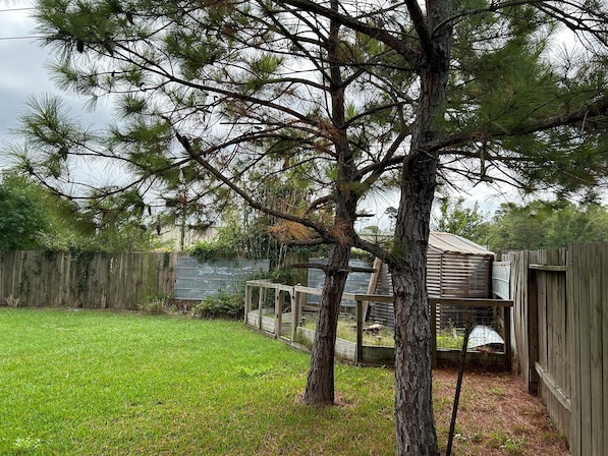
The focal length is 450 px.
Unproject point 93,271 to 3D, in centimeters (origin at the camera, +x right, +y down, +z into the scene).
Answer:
(-526, 108, 1132)

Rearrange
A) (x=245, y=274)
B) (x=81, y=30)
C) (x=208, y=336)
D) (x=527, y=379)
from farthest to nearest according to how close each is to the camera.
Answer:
(x=245, y=274)
(x=208, y=336)
(x=527, y=379)
(x=81, y=30)

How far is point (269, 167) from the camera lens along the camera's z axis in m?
4.67

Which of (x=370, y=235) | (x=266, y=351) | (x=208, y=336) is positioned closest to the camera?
(x=370, y=235)

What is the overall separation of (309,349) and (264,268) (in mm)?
4302

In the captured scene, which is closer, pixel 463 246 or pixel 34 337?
pixel 34 337

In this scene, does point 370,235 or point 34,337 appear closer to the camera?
point 370,235

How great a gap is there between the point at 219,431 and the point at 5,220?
35.0 ft

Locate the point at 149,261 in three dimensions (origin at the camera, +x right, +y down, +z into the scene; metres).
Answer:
(-3.83, 0.82, 11.20)

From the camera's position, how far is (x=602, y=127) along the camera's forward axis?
204 cm

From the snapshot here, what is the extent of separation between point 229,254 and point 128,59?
7688 mm

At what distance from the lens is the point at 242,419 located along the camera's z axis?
367 centimetres

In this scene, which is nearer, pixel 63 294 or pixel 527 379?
pixel 527 379

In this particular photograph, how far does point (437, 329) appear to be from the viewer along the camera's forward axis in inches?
234

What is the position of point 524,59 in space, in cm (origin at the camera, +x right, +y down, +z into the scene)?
(127, -97, 258)

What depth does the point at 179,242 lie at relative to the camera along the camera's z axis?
12605 mm

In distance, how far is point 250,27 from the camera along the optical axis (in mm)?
3306

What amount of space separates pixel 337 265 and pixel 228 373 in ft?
6.47

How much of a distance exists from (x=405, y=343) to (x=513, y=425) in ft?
5.72

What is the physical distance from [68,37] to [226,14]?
1.02 metres

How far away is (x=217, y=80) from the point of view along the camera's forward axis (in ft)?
12.1

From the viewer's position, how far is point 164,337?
23.7 feet

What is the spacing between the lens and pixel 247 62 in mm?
3800
